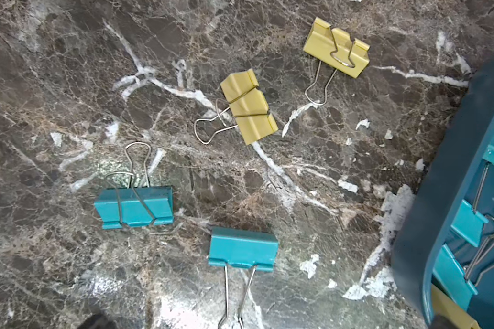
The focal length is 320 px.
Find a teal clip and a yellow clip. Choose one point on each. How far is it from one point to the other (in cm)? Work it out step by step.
Teal clip: pixel (244, 249), depth ~ 24.0 cm
Yellow clip: pixel (349, 60), depth ~ 23.0 cm
Gap in the image plane ~ 15.1 cm
Depth gap = 24.0 - 23.0 = 1.0 cm
Distance = sqrt(gap in the image plane**2 + depth gap**2) = sqrt(15.1**2 + 1.0**2) = 15.1 cm
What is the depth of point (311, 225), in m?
0.263
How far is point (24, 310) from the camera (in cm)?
23.2
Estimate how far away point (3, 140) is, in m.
0.233
